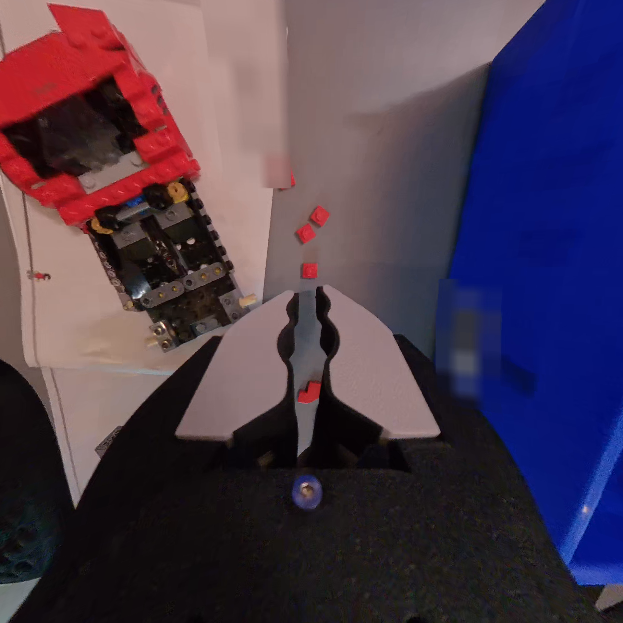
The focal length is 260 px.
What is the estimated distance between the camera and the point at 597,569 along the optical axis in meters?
0.155

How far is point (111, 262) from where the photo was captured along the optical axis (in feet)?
0.422

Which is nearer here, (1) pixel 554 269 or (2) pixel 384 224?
(1) pixel 554 269

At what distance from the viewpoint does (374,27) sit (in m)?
0.120

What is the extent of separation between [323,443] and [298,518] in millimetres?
146

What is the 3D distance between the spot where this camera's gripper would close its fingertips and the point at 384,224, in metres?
0.057

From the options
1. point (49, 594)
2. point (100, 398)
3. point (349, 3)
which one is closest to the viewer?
point (49, 594)

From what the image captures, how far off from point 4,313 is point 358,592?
216mm

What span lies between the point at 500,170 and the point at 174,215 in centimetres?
14.9

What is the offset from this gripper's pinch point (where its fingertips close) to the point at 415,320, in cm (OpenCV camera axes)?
(6.6, 1.5, 2.1)

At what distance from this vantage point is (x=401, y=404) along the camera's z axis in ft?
0.231

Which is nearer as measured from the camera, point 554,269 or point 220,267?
point 554,269

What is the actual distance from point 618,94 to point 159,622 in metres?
0.145

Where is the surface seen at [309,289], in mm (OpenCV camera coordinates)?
(-1, -13, 155)

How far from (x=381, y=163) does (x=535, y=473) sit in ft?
0.476

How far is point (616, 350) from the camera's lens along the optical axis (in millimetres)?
65

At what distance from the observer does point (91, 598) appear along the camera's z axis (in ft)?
0.125

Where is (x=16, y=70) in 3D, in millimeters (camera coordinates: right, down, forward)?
(-104, -85, 92)

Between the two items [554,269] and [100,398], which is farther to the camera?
[100,398]

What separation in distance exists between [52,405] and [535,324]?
0.258 m

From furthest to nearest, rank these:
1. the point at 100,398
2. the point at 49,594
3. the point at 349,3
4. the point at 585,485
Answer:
the point at 100,398 → the point at 349,3 → the point at 585,485 → the point at 49,594

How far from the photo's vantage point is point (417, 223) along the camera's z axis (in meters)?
0.147

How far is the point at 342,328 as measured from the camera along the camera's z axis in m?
0.097

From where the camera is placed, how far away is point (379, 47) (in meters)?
0.122

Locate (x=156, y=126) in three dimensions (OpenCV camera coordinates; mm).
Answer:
(-63, -76, 107)

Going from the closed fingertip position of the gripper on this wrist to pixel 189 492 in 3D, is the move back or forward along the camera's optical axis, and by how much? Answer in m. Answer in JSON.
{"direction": "back", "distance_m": 0.094}

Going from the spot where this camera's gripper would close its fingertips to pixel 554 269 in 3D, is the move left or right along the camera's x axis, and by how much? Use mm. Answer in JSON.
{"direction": "right", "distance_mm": 79}
